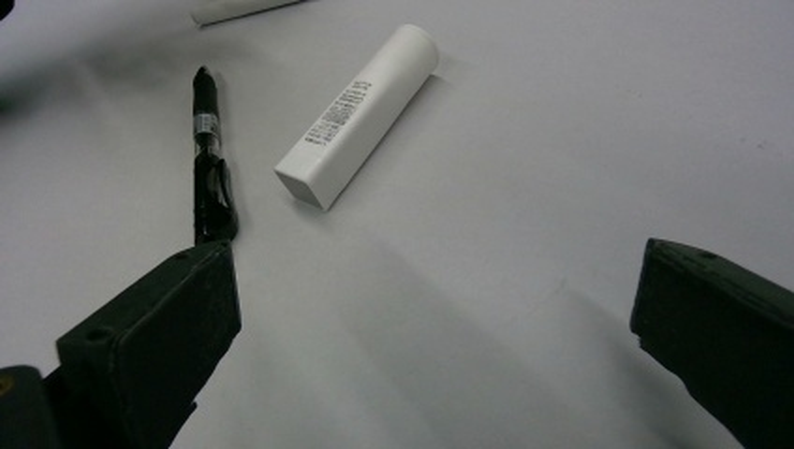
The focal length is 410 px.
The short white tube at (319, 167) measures 2.3 cm across.
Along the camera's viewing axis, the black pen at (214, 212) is 16.2 cm out.
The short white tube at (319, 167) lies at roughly 14.7 cm from the camera.
